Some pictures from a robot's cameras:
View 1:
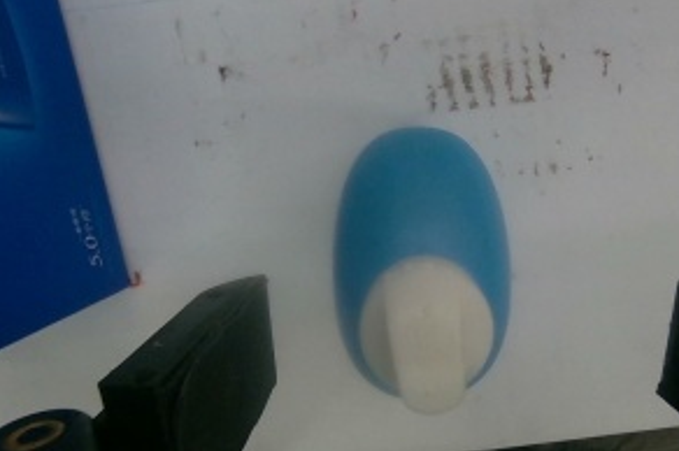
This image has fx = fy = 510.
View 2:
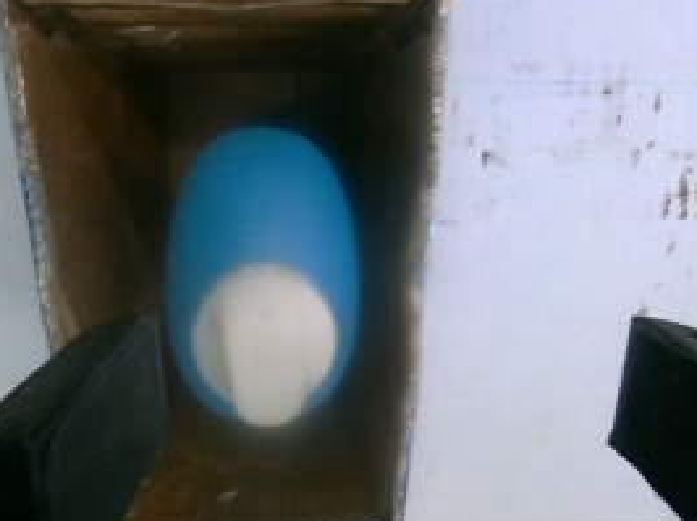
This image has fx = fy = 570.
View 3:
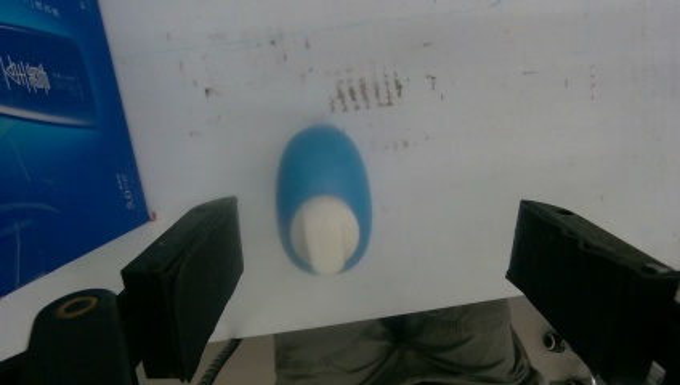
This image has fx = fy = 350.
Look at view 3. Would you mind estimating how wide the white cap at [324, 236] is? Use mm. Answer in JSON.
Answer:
{"result_mm": 33}
